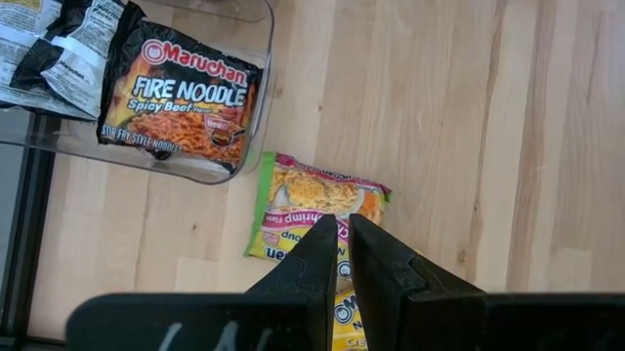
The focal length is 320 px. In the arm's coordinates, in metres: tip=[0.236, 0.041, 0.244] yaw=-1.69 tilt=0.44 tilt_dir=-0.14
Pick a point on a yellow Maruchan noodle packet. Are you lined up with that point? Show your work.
Yellow Maruchan noodle packet: pixel (348, 335)
Spot straight below the gripper: (323, 215)
Error right in the picture ≈ 0.025 m
Error up in the picture ≈ -0.123 m
Picture right, in the arm's axes = (cos(yaw), sin(yaw)) = (cos(-1.69), sin(-1.69)) = (-0.119, -0.993)
Picture up, in the arm's axes = (-sin(yaw), cos(yaw)) = (0.993, -0.119)
Move = error right × picture right + error up × picture up = 0.025 × (-0.119, -0.993) + (-0.123) × (0.993, -0.119) = (-0.125, -0.010) m
Target = tip + move = (0.236, 0.041) + (-0.125, -0.010) = (0.111, 0.031) m
Length of the move = √((-0.125)² + (-0.010)²) = 0.125 m
Lined up (within 0.02 m)? 0.125 ≥ 0.02, so no
